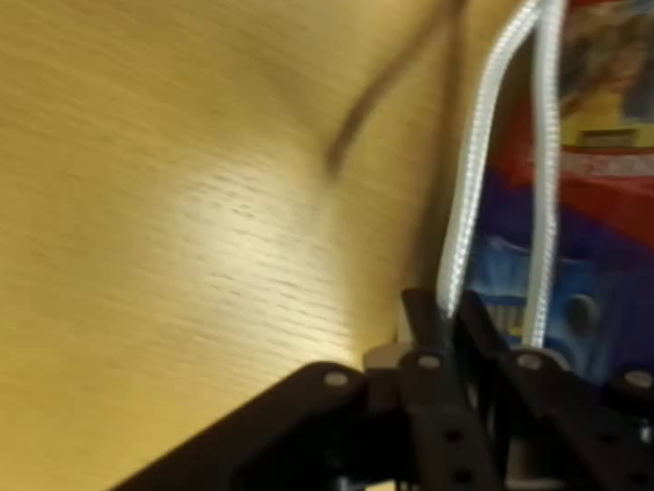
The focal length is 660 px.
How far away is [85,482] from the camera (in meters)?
0.280

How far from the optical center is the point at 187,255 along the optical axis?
248 millimetres

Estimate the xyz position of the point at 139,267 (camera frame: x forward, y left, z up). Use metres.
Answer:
(0.246, 0.070, -0.008)

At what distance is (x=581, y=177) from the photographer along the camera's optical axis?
19.2 cm

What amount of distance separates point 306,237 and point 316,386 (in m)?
0.141

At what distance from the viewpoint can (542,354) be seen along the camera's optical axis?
0.131 m

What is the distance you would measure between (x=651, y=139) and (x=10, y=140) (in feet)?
0.638

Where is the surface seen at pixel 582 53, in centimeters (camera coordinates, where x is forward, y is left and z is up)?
(20.6, -7.9, 6.0)

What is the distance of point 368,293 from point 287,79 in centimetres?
9.3

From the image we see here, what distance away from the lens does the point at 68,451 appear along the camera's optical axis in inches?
10.70

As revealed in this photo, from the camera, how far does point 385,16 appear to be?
0.749 feet

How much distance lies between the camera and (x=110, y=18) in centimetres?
21.1

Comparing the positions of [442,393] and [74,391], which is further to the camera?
[74,391]

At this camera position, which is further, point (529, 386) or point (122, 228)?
point (122, 228)

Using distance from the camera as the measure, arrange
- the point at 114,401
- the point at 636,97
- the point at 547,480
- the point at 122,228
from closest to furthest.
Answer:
the point at 547,480, the point at 636,97, the point at 122,228, the point at 114,401

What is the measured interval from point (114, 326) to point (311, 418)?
0.165m

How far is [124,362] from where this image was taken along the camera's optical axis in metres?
0.261

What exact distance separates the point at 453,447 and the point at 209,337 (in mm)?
182

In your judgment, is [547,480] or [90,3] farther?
[90,3]

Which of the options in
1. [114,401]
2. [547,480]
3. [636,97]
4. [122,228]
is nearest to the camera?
[547,480]

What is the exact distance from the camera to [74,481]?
0.278m

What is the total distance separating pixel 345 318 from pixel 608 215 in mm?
123

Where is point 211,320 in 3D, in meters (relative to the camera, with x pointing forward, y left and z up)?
(0.261, 0.046, -0.030)
